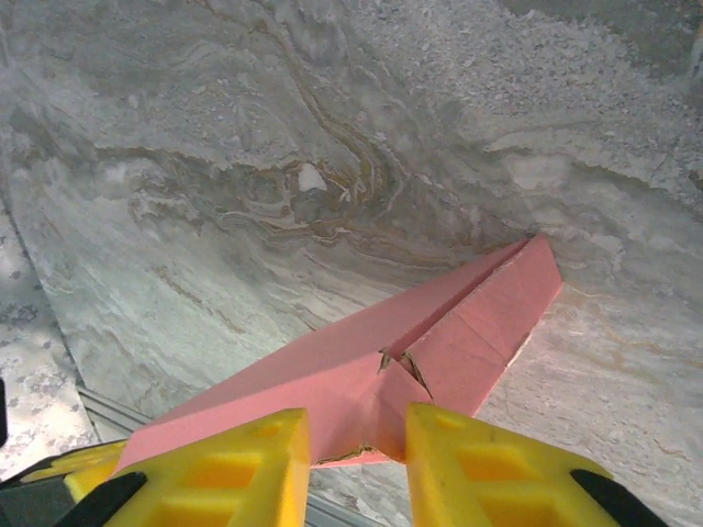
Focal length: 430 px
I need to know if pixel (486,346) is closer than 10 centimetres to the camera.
no
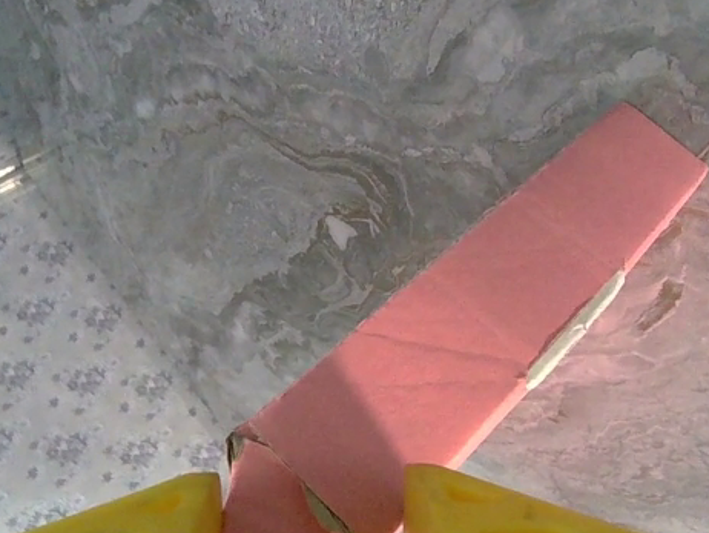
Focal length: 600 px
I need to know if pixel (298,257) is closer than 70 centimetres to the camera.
yes
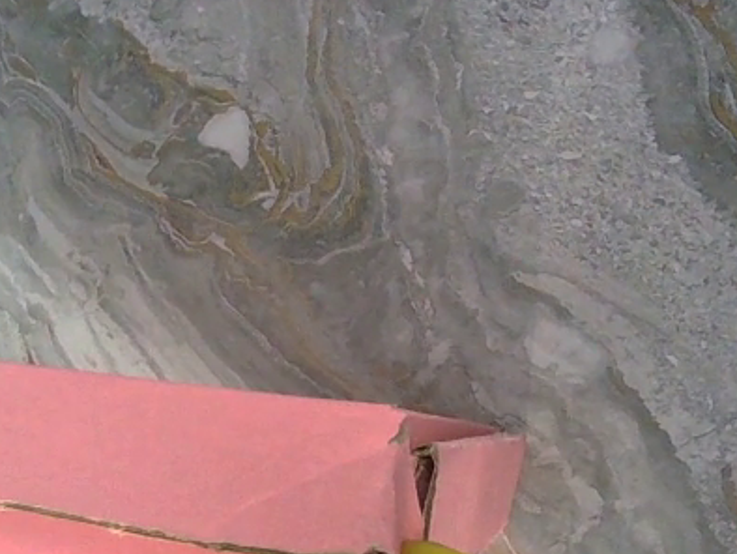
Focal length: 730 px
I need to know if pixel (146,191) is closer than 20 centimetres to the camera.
no
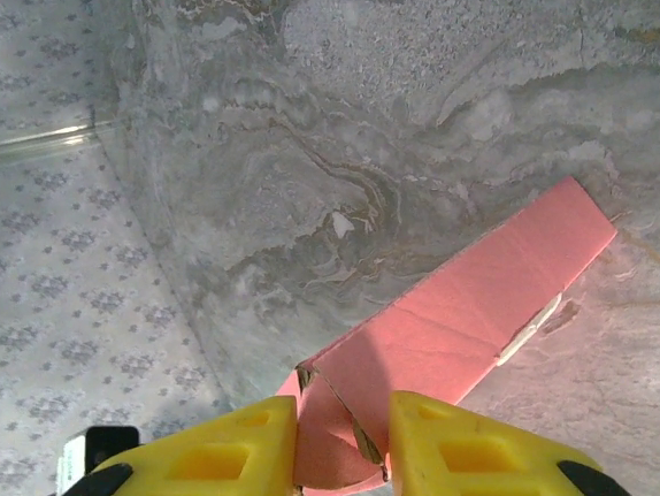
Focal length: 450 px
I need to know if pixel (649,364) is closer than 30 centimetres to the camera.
yes
